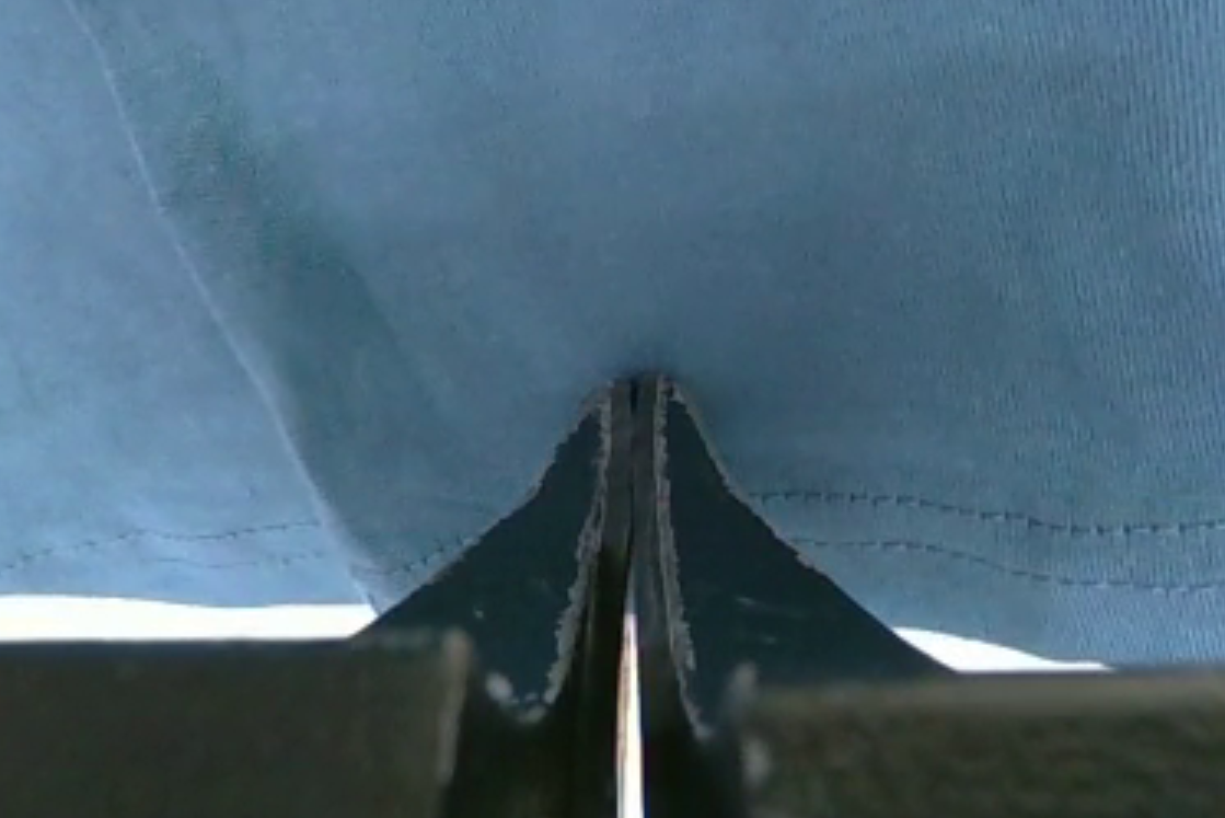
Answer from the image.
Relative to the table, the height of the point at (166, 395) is zero centimetres.
